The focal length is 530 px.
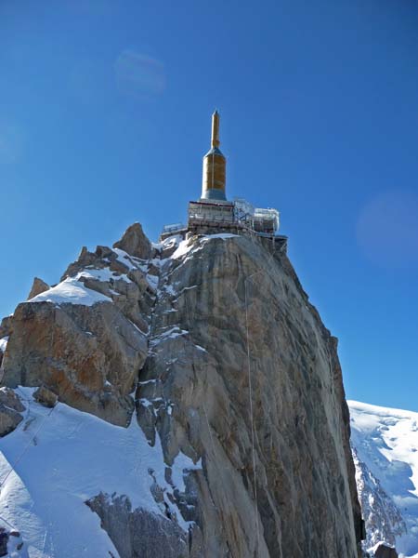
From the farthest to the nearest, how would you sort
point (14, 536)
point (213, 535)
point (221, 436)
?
point (221, 436) > point (213, 535) > point (14, 536)

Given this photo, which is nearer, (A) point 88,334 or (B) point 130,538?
(B) point 130,538

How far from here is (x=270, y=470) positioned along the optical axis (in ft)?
110

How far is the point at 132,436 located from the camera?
94.4 feet

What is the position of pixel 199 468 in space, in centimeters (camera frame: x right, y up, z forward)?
(-53, -1025, 2848)

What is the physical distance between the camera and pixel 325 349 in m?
50.0

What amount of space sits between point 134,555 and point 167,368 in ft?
38.3

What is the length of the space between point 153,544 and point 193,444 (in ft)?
21.7

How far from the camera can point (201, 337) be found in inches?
1398

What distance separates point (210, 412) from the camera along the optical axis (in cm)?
3177

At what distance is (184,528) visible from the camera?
25.3 meters

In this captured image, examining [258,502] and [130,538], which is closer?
[130,538]

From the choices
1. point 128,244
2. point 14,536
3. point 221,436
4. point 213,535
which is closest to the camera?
point 14,536

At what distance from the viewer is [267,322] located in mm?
38062

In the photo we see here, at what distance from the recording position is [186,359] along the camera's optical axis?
3316cm

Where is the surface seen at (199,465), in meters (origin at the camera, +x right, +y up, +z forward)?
(-0.53, -10.17, 28.69)

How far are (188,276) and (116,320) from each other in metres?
7.78

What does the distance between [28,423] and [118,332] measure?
8.53 metres

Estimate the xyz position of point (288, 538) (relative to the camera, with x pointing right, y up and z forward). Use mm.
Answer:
(4923, -16037, 32562)

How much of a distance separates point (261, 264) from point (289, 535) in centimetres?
1905

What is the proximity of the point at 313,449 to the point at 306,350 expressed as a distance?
7630 millimetres

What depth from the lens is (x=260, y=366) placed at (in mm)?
35938

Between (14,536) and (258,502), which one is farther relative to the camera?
(258,502)
